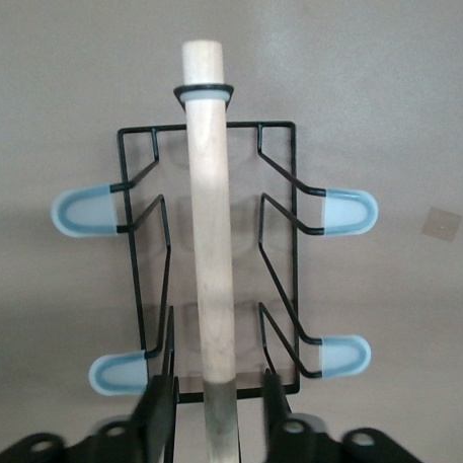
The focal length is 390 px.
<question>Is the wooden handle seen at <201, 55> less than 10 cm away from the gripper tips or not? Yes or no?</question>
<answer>No.</answer>
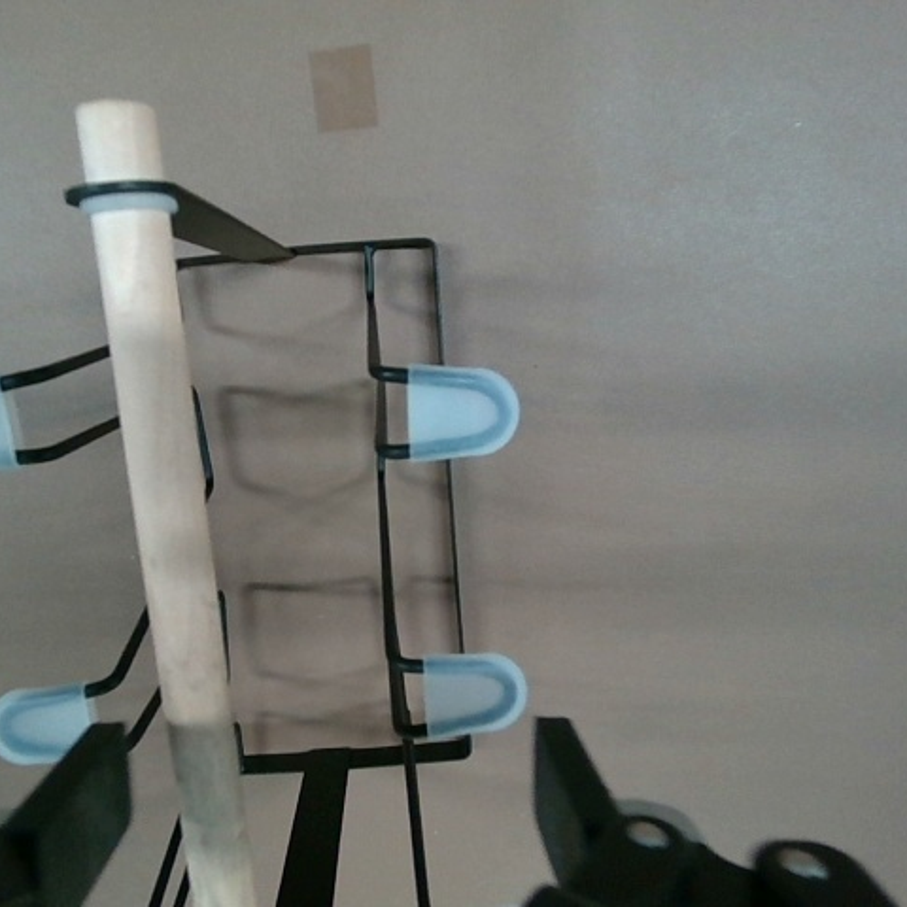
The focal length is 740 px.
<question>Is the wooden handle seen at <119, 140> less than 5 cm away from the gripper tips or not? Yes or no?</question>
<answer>No.</answer>
